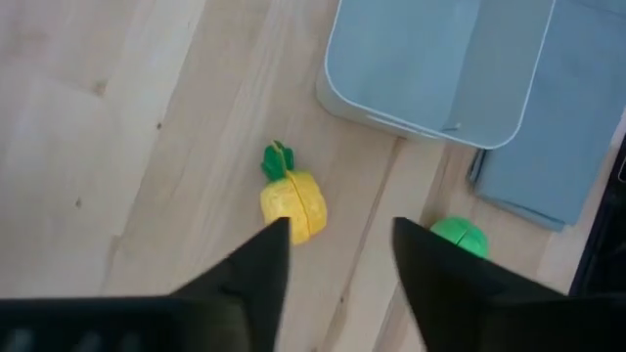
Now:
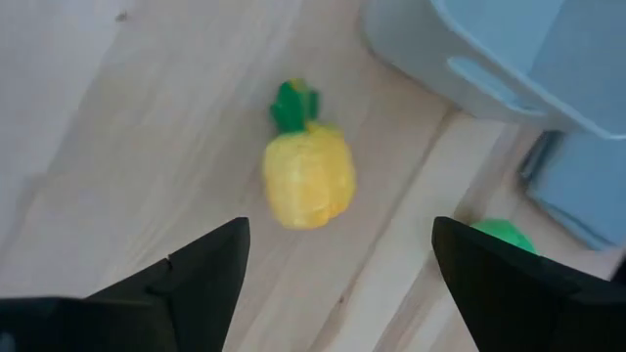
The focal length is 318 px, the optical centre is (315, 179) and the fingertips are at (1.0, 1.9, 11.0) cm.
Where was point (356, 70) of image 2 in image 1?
[319, 127]
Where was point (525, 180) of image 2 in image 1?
[473, 183]
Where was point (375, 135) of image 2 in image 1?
[342, 169]
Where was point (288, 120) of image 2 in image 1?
[273, 172]
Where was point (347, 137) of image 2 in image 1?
[318, 175]
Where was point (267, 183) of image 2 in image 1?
[264, 217]
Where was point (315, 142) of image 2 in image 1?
[292, 183]
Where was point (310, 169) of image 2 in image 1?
[290, 203]
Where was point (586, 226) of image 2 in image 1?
[537, 211]
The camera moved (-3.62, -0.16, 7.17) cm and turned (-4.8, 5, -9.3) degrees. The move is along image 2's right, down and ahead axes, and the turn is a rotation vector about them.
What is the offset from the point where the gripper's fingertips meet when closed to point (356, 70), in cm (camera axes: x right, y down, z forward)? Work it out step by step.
Same point in image 1: (319, 127)
Lens distortion: small
Without the rotation = (319, 127) rotated by (4.8, -5, 9.3) degrees = (302, 98)
Shift in x = 302 - 356 = -54 px
Pixels from centre = 302 - 315 = -13 px
Depth = (focal length * move right - pixels from centre * move ahead) / shift = (318 * (-3.62) - (-13) * 7.17) / (-54) = (-1151.16 - (-93.21)) / (-54) = -1057.95 / (-54) = 19.6 cm
Right of the camera = (x - centre x) * depth / focal length = (356 - 315) * 19.6 / 318 = 2.5 cm
Down from the camera = (y - centre y) * depth / focal length = (70 - 179) * 19.6 / 318 = -6.7 cm
From the fingertips = (right, down, depth) - fingertips = (2.5, -6.7, 19.6) - (1.0, 1.9, 11.0) = (1.5, -8.6, 8.6) cm
Would the fingertips close on that exact spot? no
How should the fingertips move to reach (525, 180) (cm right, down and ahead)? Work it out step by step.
Same point in image 1: (473, 183)
Lens distortion: small
Without the rotation = (473, 183) rotated by (4.8, -5, 9.3) degrees = (439, 179)
Shift in x = 439 - 525 = -86 px
Pixels from centre = 439 - 315 = 124 px
Depth = (focal length * move right - pixels from centre * move ahead) / shift = (318 * (-3.62) - 124 * 7.17) / (-86) = (-1151.16 - 889.08) / (-86) = -2040.24 / (-86) = 23.7 cm
Right of the camera ≈ 15.9 cm
Down from the camera ≈ 0.1 cm
From the fingertips = (right, down, depth) - fingertips = (15.9, 0.1, 23.7) - (1.0, 1.9, 11.0) = (14.9, -1.8, 12.7) cm
Would the fingertips close on that exact spot? no
